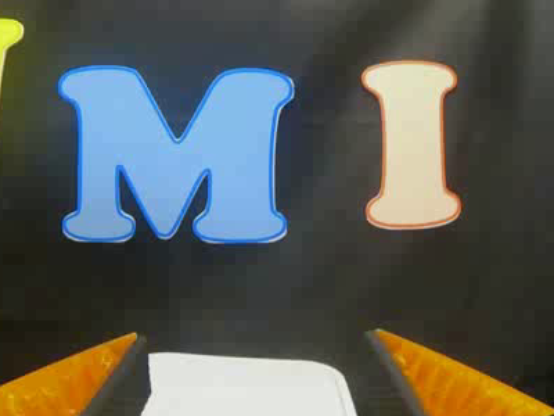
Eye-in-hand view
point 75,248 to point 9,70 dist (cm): 31.7
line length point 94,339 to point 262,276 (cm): 28.4
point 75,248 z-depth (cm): 59.7
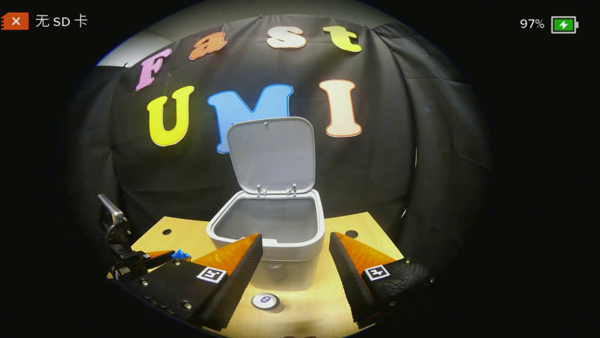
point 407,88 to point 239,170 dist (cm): 87.2
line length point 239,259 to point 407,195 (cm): 90.2
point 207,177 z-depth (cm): 57.6
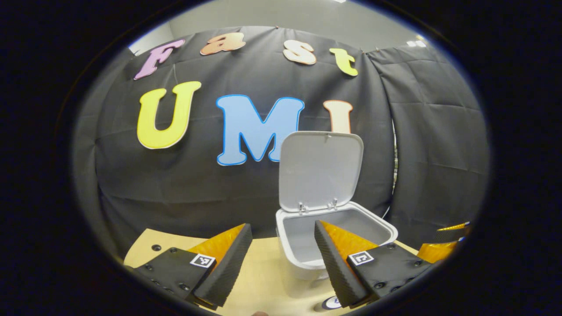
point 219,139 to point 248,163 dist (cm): 17.2
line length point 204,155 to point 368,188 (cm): 88.3
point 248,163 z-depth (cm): 59.2
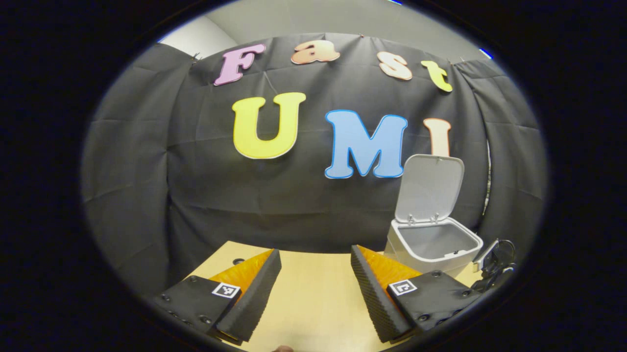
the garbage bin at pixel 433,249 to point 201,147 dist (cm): 110.6
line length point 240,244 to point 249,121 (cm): 68.2
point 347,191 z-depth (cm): 68.3
